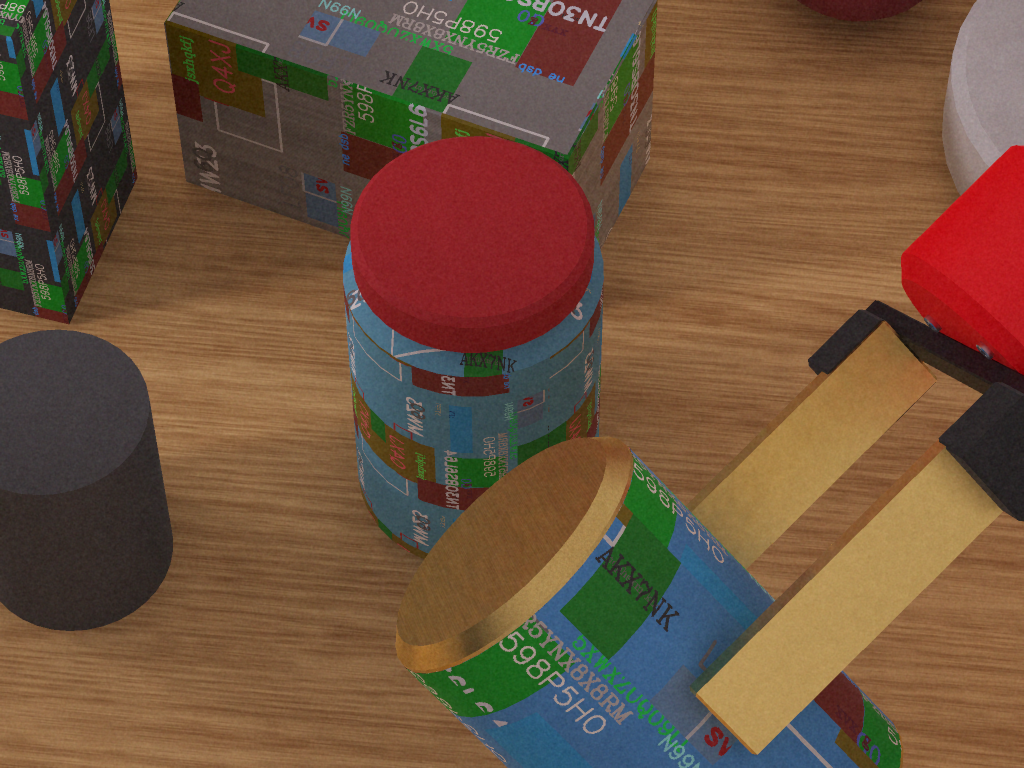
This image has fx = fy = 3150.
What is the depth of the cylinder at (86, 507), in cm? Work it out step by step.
True size ≈ 8.8 cm
Edges: (86, 333), (86, 629)
Apparent size = 629 - 333 = 296 px
Distance = focal length × true size / apparent size = 3150 × 8.8 / 296 = 93.6 cm
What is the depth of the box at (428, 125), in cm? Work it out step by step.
True size ≈ 14.7 cm
Edges: (178, 125), (650, 125)
Apparent size = 650 - 178 = 472 px
Distance = focal length × true size / apparent size = 3150 × 14.7 / 472 = 98.1 cm
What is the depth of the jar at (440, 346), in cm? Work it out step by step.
True size ≈ 6.9 cm
Edges: (349, 354), (601, 334)
Apparent size = √((601 - 349)² + (354 - 334)²) = 253 px
Distance = focal length × true size / apparent size = 3150 × 6.9 / 253 = 85.9 cm
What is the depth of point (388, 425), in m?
0.87
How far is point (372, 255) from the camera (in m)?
0.83
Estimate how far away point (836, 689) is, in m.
0.75
